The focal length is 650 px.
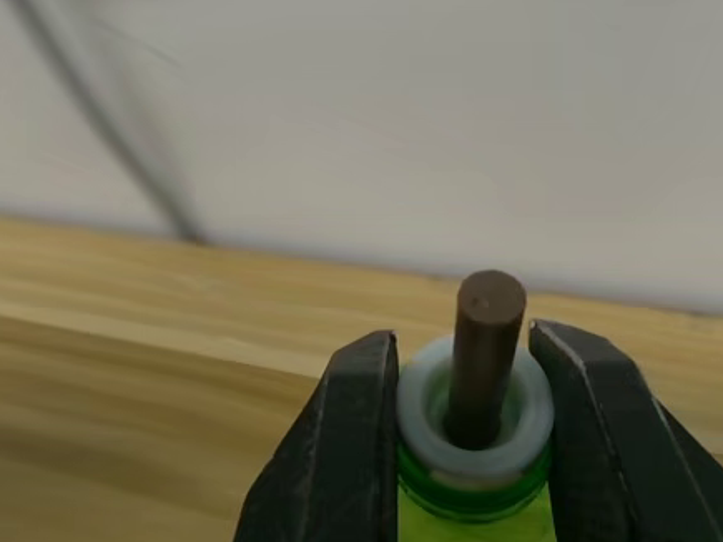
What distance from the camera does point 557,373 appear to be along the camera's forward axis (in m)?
0.082

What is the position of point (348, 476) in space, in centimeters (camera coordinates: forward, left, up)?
(6.5, 0.1, -2.1)

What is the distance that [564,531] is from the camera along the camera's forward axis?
0.255ft

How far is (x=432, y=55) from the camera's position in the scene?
0.704 feet

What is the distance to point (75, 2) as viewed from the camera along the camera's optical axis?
25.2 cm

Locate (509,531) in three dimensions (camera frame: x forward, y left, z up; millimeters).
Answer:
(86, -20, -35)

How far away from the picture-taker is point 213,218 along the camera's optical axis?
332 millimetres

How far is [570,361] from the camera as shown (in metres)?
0.078

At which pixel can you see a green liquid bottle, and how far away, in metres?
(476,534), 0.087 metres

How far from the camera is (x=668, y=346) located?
0.778ft

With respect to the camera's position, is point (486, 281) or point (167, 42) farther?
point (167, 42)

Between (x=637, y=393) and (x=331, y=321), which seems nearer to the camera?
(x=637, y=393)

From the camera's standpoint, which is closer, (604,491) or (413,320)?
(604,491)

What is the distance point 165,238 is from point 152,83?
0.104m

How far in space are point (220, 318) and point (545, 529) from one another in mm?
223

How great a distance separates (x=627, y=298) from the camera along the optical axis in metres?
0.265

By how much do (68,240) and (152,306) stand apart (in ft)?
0.248

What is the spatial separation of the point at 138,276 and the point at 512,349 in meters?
0.273
